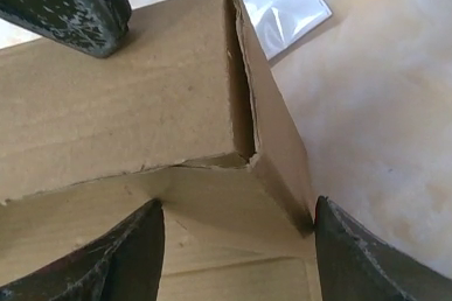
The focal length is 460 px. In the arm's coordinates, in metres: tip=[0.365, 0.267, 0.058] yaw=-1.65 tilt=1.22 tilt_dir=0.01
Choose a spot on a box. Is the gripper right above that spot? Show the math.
Box: at (20, 151)
Where the gripper would land: (240, 211)
Error right in the picture ≈ -0.046 m
Error up in the picture ≈ 0.008 m
Picture right, in the arm's axes = (cos(yaw), sin(yaw)) = (cos(-1.65), sin(-1.65)) = (-0.079, -0.997)
Picture up, in the arm's axes = (-sin(yaw), cos(yaw)) = (0.997, -0.079)
Move = error right · picture right + error up · picture up = -0.046 · (-0.079, -0.997) + 0.008 · (0.997, -0.079) = (0.012, 0.045) m
New position = tip + move = (0.365, 0.267) + (0.012, 0.045) = (0.377, 0.312) m
Length of the move = √(0.012² + 0.045²) = 0.047 m
Lined up (within 0.02 m)? 0.047 ≥ 0.02, so no
